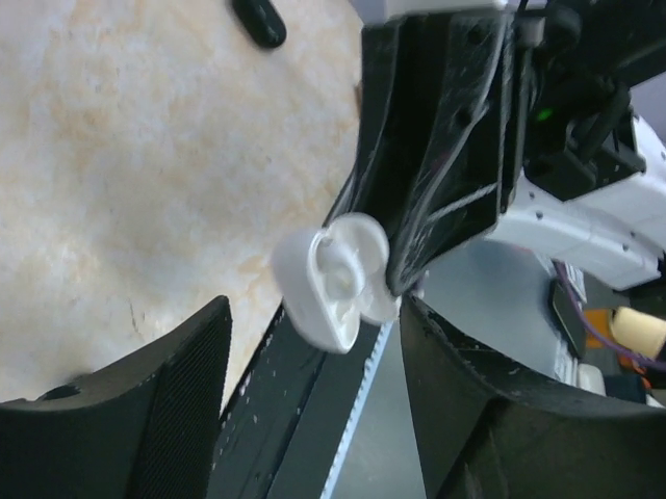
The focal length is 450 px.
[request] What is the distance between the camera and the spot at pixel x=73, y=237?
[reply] 0.292 m
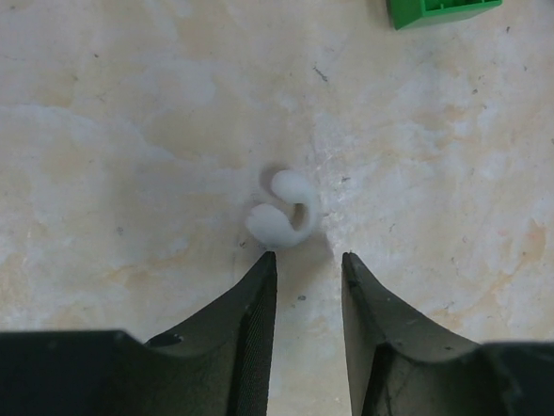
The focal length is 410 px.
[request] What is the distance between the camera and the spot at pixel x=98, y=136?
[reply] 0.136 m
